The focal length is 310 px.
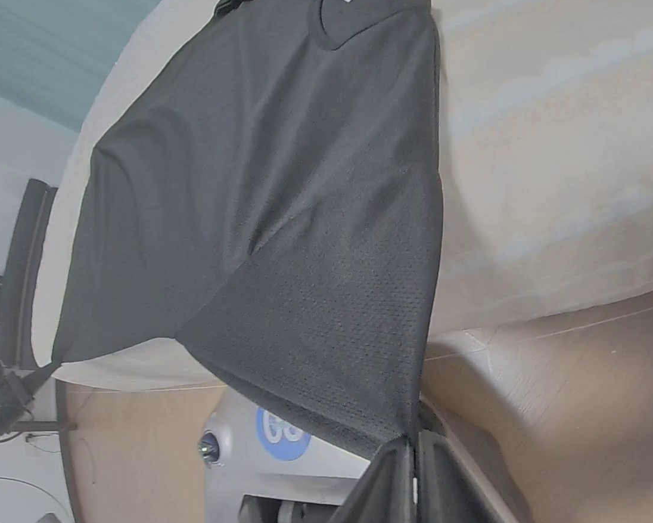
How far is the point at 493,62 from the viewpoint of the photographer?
133 millimetres

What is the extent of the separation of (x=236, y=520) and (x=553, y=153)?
1.930 ft

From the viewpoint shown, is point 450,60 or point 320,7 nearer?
point 450,60

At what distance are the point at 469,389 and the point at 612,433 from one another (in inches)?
10.20

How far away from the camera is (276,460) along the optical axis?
357mm

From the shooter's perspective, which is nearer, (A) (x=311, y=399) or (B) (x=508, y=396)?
(A) (x=311, y=399)

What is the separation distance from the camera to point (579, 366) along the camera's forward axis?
0.365 meters

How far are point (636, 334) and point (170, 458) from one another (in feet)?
4.443

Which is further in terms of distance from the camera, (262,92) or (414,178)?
(262,92)

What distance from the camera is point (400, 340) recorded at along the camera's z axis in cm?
11.8

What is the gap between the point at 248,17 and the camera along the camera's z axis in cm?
31.5

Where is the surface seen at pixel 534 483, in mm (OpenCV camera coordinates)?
(325, 375, 360)

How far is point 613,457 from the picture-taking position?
0.964ft

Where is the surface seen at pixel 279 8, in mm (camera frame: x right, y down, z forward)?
(-63, -263, 280)

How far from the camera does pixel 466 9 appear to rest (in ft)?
0.504

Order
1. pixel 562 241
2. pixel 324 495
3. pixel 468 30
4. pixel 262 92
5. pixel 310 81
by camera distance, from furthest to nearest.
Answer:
1. pixel 324 495
2. pixel 262 92
3. pixel 310 81
4. pixel 468 30
5. pixel 562 241

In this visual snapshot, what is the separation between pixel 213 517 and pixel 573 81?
678 millimetres

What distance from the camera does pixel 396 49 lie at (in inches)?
6.45

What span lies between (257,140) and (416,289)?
16.6cm

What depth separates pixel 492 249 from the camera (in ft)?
0.447

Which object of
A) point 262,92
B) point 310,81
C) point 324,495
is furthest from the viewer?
point 324,495

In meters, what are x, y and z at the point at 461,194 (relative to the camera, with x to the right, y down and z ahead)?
(0.063, -0.033, 0.136)

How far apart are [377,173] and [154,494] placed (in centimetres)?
146.4
